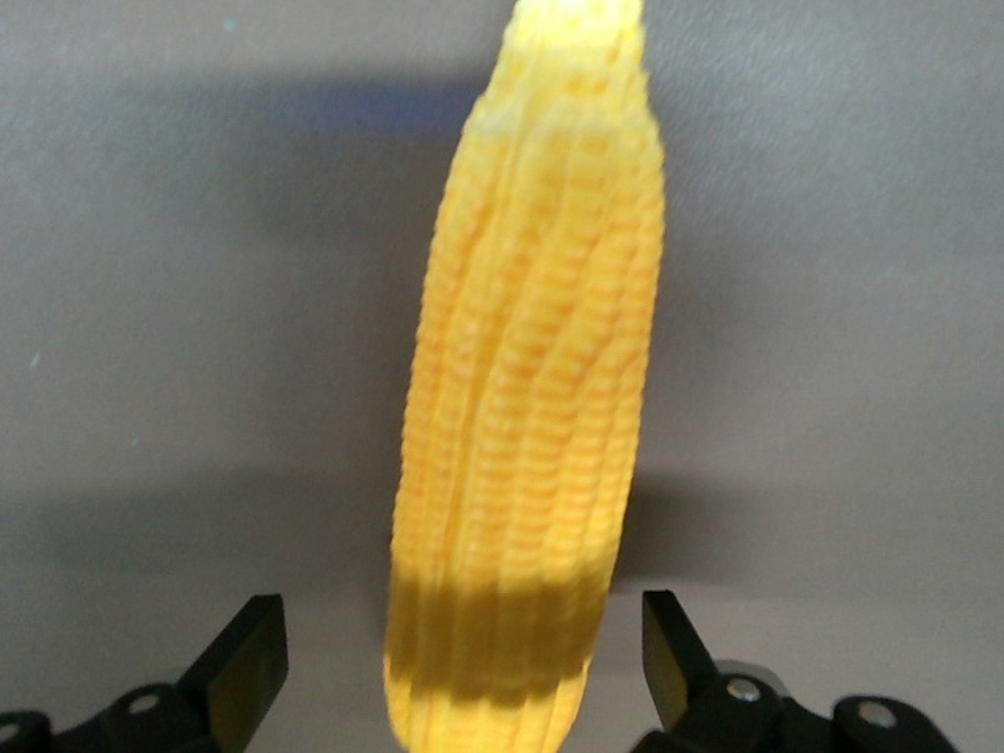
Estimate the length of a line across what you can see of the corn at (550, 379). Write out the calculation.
Actual size ≈ 4.5 cm
Opposite edges: (412, 361), (642, 392)
Size in the image = √((642 − 412)² + (392 − 361)²) = 232 px
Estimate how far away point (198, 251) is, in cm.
14.4
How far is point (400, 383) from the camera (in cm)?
15.3
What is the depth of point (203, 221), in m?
0.141
